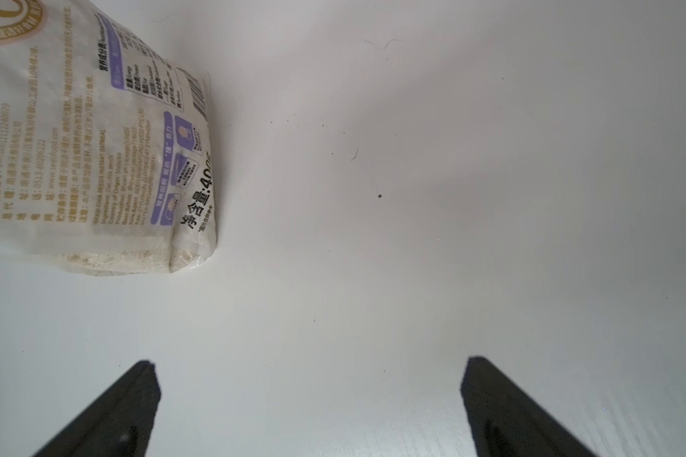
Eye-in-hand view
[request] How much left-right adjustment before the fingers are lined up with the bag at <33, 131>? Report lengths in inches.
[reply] 5.4 to the left
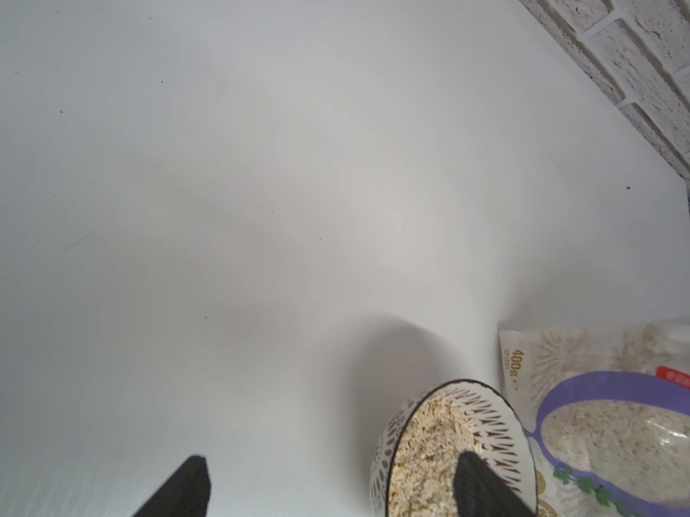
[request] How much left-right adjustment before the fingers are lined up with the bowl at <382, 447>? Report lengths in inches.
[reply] 1.0 to the right
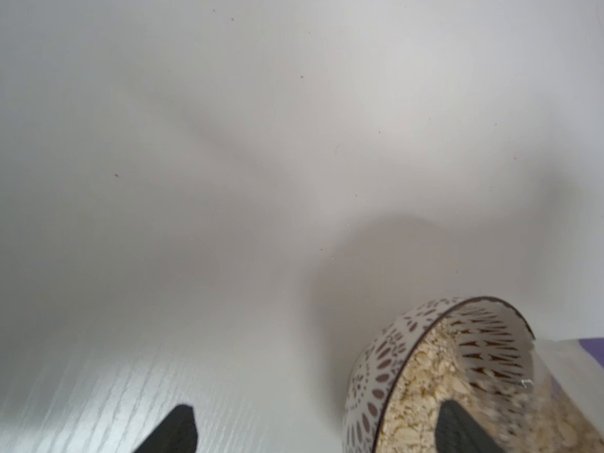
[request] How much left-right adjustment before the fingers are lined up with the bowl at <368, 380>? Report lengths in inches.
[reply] 0.7 to the right
